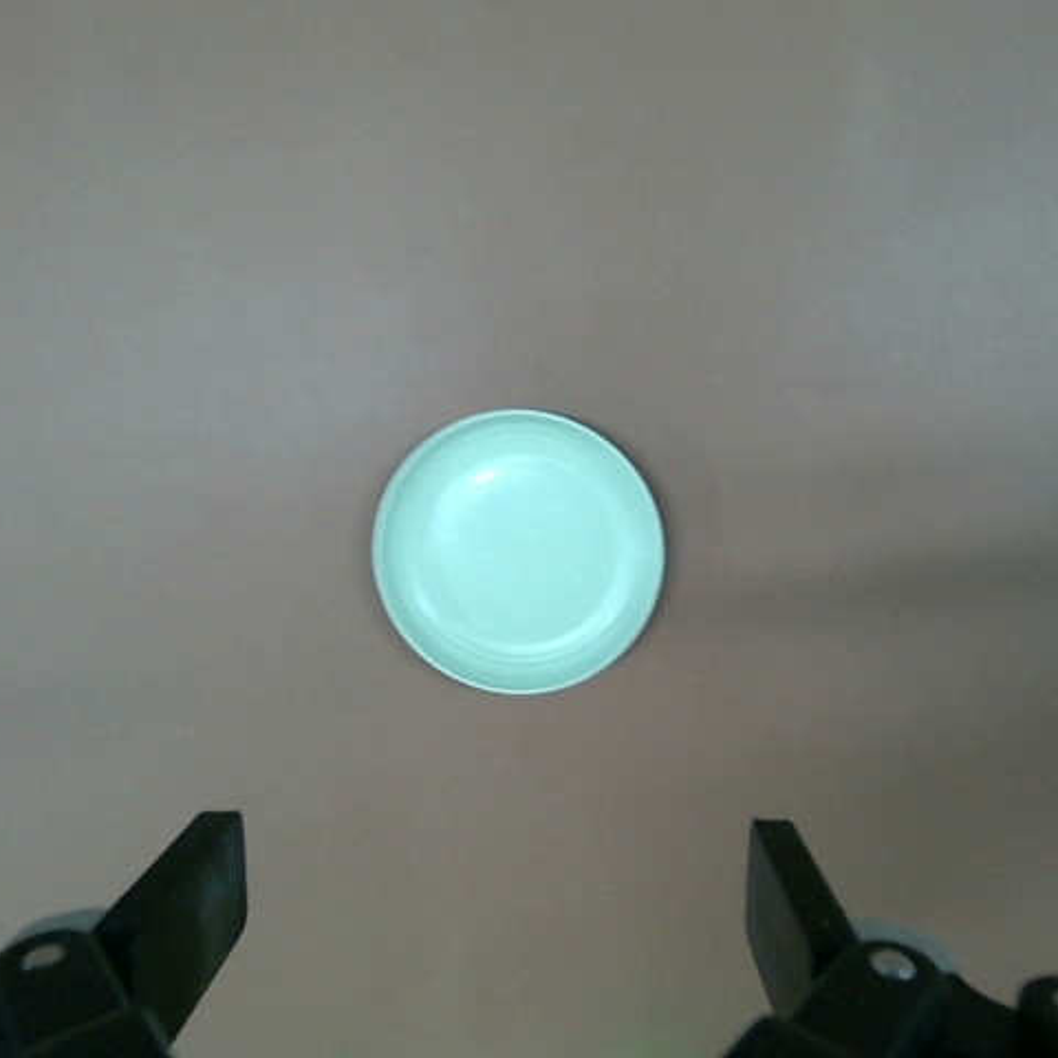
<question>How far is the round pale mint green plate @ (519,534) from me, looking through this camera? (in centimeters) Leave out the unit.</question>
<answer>61.2</answer>
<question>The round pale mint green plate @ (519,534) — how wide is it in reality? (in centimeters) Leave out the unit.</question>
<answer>20.2</answer>
